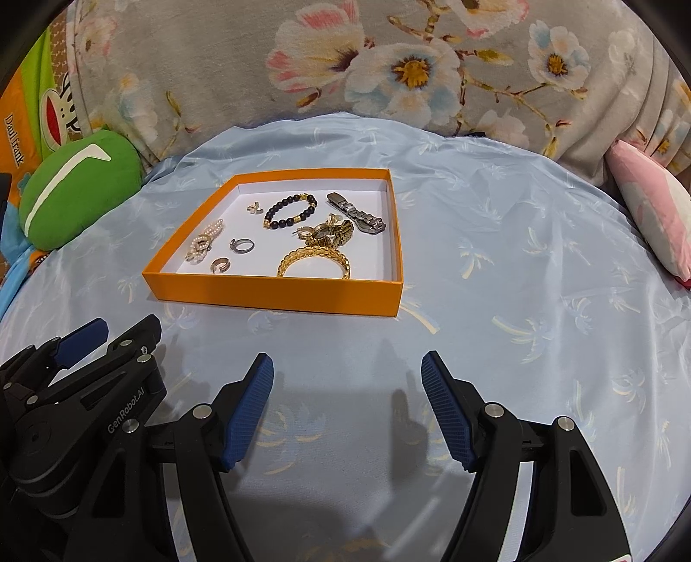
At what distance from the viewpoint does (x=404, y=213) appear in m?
0.280

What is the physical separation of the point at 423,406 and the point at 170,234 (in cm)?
32.6

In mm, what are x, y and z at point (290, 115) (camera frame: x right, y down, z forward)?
(-109, -340, 430)

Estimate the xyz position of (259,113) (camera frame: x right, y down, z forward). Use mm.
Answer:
(-174, -350, 424)

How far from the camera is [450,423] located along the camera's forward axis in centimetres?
7.9

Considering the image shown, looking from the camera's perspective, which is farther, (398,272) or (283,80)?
(283,80)

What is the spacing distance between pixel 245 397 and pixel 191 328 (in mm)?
120

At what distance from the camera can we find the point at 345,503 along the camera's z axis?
9.6 cm

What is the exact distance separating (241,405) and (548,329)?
0.206 m

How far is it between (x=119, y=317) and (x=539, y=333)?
1.149 ft

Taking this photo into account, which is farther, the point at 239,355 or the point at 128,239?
the point at 128,239

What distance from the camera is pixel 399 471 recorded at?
10.6 cm

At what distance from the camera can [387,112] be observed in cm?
42.0

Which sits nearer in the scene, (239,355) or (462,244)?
(239,355)

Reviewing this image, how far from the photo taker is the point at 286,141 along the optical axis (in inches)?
15.44

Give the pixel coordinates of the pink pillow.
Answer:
(656, 215)

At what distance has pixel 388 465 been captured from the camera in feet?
0.359

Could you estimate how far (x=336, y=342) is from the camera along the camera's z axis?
6.50 inches
